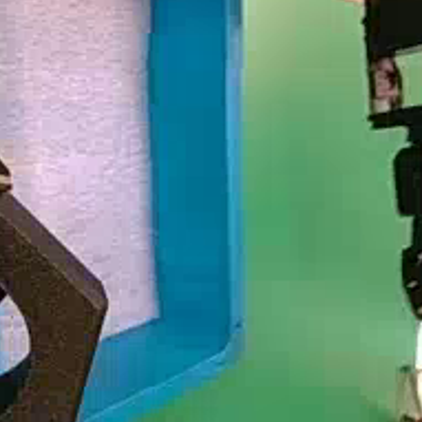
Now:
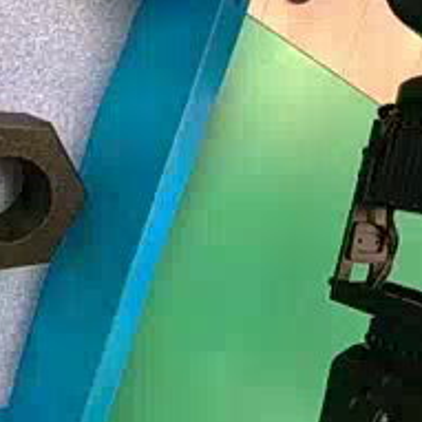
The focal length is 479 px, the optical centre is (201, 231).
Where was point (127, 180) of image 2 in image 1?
[197, 112]
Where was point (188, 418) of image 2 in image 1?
[275, 297]
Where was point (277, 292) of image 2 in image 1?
[306, 177]
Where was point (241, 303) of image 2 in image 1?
[284, 194]
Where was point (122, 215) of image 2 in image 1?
[204, 137]
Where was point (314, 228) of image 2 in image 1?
[317, 116]
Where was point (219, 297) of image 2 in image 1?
[267, 193]
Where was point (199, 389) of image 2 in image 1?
[276, 272]
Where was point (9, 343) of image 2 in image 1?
[145, 268]
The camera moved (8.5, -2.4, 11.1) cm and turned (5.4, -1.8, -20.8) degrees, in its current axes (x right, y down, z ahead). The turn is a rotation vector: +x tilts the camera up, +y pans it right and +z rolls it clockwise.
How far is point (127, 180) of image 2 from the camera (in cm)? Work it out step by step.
In image 1: (197, 112)
Lens distortion: small
With the camera's turn undone = (197, 112) rotated by (-5.4, 1.8, 20.8) degrees = (245, 167)
Shift in x = 245 - 127 = 118 px
Pixels from centre = 245 - 201 = 44 px
Depth = (focal length × move right - pixels from centre × move ahead) / shift = (479 × 8.5 - 44 × 11.1) / 118 = (4071.5 - 488.4) / 118 = 3583.1 / 118 = 30.4 cm
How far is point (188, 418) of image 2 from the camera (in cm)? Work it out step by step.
In image 1: (275, 297)
Lens distortion: small
With the camera's turn undone = (275, 297) rotated by (-5.4, 1.8, 20.8) degrees = (255, 369)
Shift in x = 255 - 188 = 67 px
Pixels from centre = 255 - 201 = 54 px
Depth = (focal length × move right - pixels from centre × move ahead) / shift = (479 × 8.5 - 54 × 11.1) / 67 = (4071.5 - 599.4) / 67 = 3472.1 / 67 = 51.8 cm
